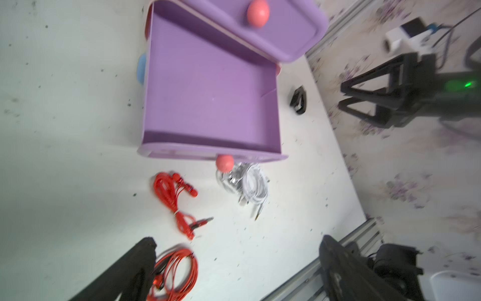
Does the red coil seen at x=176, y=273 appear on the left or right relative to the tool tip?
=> To center on the red coil seen at x=176, y=273, the arm must translate left.
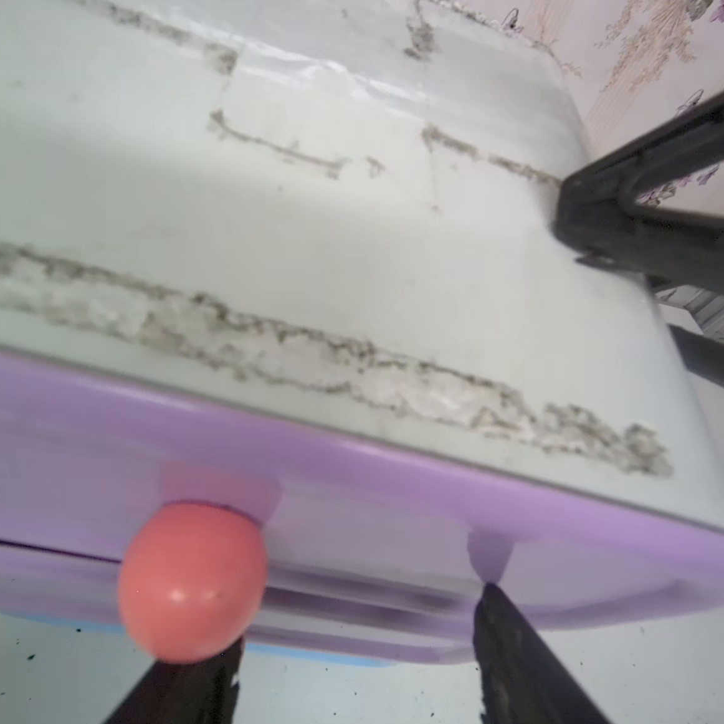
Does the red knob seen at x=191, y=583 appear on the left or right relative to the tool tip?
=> To center on the red knob seen at x=191, y=583, the arm must translate left.
